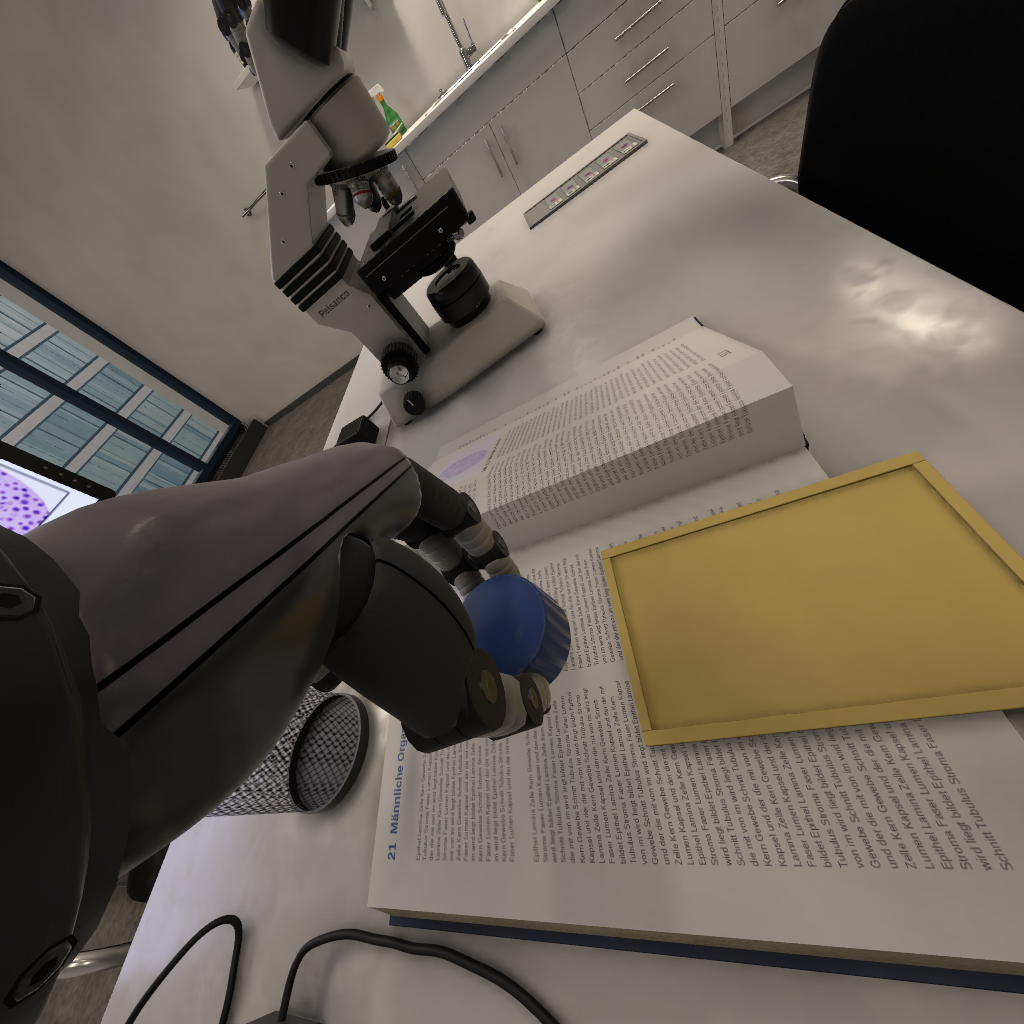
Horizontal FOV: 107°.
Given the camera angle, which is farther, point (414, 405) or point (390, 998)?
point (414, 405)

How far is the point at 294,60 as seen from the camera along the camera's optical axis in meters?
0.304

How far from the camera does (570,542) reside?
0.835 ft

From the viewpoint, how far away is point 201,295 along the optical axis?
2.970 meters

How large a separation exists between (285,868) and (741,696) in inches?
13.30

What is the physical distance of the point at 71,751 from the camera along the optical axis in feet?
0.104

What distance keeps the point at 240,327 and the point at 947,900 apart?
4.267 m

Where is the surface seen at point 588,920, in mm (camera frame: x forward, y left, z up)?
(158, -32, -172)

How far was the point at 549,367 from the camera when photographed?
1.419ft

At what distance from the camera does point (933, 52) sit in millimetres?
325

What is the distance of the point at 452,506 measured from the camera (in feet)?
0.489

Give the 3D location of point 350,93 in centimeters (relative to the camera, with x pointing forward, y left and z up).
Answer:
(33.0, 14.3, 37.0)

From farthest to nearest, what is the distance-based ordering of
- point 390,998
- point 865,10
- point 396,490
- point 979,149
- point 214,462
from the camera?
point 214,462
point 865,10
point 979,149
point 390,998
point 396,490

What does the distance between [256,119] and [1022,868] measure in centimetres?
365.1

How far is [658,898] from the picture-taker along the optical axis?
150mm

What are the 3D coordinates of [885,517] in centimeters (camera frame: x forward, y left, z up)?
(17.0, -17.0, -0.2)

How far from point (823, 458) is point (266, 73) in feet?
1.696

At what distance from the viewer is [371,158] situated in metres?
0.358

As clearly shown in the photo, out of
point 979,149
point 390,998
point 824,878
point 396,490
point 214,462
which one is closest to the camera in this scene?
point 396,490

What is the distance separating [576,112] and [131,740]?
2744mm

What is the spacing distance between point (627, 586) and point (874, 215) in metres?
0.564

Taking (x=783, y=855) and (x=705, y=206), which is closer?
(x=783, y=855)

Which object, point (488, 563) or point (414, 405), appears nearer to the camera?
point (488, 563)
